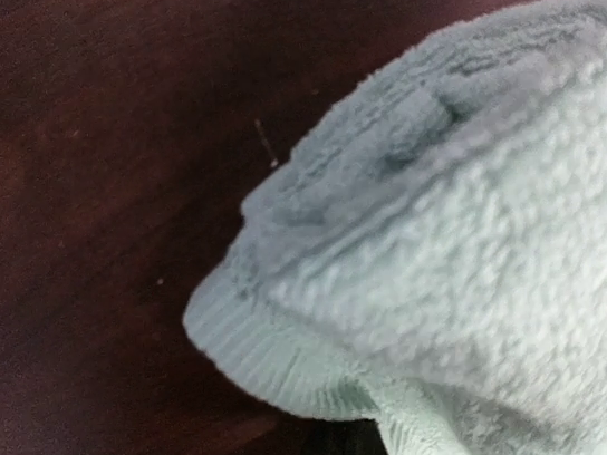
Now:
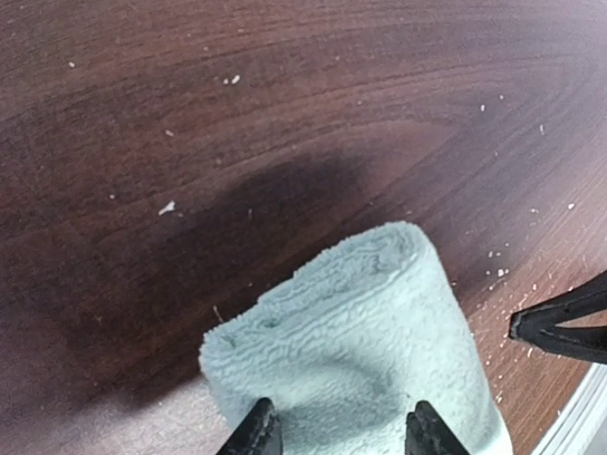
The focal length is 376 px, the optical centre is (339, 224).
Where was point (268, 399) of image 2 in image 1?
moved
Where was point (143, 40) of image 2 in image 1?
out of view
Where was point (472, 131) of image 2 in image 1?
out of view
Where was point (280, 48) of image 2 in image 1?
out of view
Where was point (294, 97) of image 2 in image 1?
out of view
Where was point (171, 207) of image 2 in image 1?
out of view
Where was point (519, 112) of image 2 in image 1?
out of view
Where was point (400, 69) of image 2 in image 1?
out of view
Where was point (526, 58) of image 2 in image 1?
out of view
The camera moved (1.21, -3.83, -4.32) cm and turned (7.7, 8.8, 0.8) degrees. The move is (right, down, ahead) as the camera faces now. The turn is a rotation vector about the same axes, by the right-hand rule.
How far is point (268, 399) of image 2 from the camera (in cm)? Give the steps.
Same point in image 1: it moved, so can't triangulate
Estimated depth ~ 8.7 cm
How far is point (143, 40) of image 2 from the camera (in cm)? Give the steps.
Same point in image 1: out of view, so can't triangulate
Estimated depth ~ 9.9 cm
